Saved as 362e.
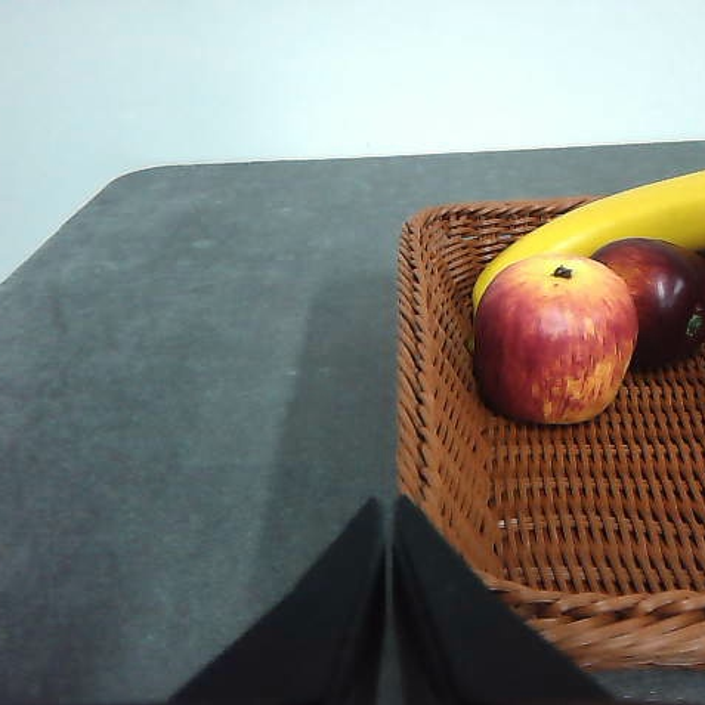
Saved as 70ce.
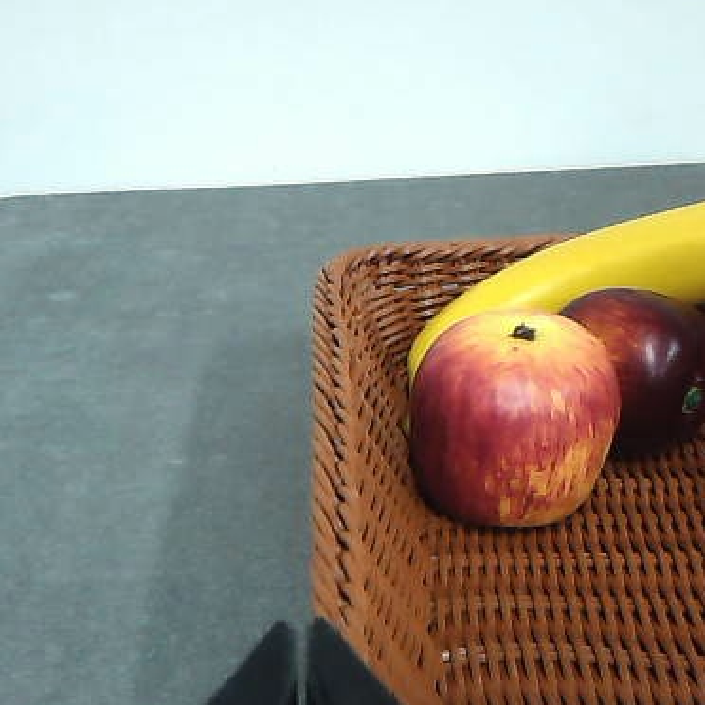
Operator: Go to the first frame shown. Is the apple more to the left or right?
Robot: Right.
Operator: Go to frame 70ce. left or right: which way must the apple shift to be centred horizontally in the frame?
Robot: Left.
